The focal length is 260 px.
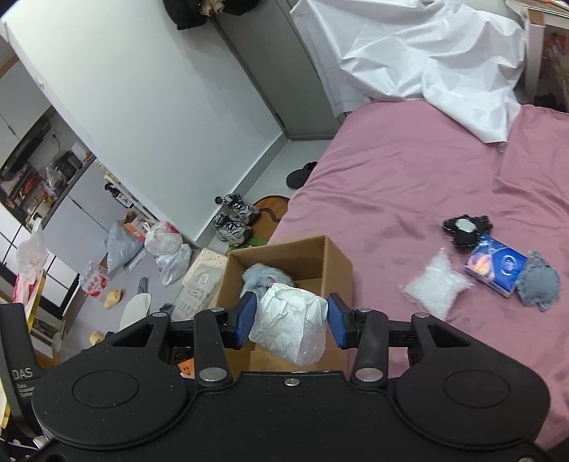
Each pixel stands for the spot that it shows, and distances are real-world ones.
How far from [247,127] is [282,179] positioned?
0.386 m

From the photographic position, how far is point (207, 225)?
1.367 metres

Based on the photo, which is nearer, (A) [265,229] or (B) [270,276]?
(B) [270,276]

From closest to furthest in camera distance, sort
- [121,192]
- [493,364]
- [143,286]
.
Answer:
[493,364]
[121,192]
[143,286]

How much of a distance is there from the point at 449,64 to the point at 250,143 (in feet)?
3.961

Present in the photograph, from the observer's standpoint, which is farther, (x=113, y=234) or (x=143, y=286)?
(x=113, y=234)

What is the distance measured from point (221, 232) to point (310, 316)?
117.9 cm

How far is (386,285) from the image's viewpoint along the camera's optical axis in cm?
32.5

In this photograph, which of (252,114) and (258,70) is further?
(252,114)

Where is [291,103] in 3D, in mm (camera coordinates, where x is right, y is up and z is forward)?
(-1, 757, 1418)

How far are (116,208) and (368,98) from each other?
2.161 metres

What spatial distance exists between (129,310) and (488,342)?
5.571 feet

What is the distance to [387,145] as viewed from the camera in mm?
479

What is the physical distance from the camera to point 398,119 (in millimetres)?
510

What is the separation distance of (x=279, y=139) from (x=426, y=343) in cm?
169.5

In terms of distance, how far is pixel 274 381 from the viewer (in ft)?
0.183

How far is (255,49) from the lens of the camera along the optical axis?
3.859 ft

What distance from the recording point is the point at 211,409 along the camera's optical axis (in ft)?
0.146

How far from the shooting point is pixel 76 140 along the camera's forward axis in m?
1.739

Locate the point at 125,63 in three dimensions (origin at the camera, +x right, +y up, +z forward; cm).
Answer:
(-76.7, 78.6, 85.3)

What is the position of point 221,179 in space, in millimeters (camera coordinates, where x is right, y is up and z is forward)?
(-385, 300, 1410)

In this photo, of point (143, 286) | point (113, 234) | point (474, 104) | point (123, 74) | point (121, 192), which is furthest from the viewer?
point (113, 234)

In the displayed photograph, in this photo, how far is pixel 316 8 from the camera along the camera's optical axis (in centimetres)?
52.1
